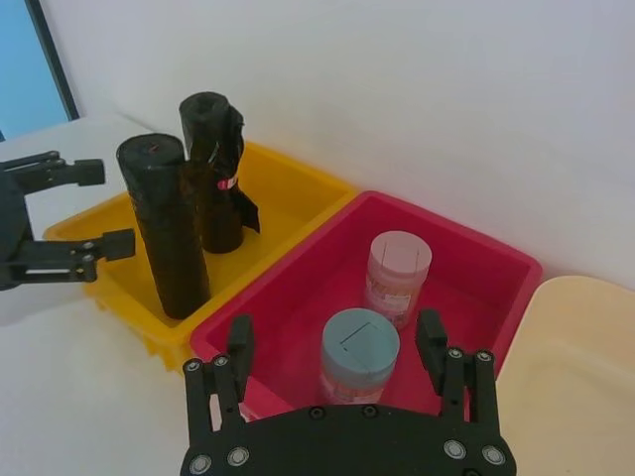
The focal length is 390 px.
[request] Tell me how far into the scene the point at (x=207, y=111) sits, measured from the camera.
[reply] 0.322 m
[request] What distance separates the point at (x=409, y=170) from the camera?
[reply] 0.382 m
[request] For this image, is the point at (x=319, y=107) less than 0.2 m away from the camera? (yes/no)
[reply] no
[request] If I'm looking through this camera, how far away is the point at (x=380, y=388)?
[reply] 0.251 m
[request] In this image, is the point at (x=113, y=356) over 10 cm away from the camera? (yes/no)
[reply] yes
